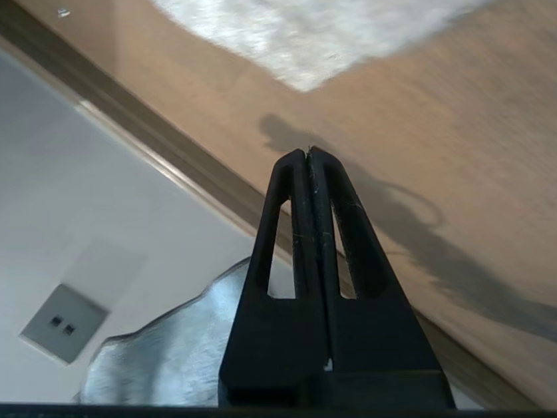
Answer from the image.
**Question:** the wall socket how wide
Measure in centimetres. A rough figure will do.
**Answer:** about 9 centimeters

**Question:** How far away from the viewer does the wall socket sit in centimetres? A rough figure will do.
**Answer:** about 64 centimeters

